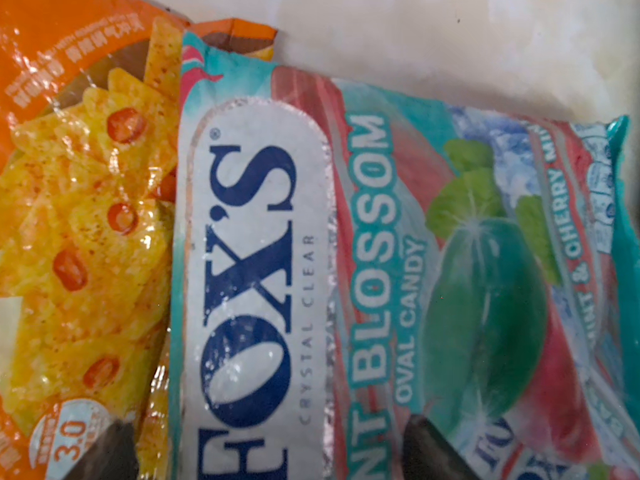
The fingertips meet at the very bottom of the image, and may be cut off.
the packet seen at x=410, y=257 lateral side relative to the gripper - right
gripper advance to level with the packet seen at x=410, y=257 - 1.8 centimetres
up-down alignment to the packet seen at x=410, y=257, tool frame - up by 3.5 centimetres
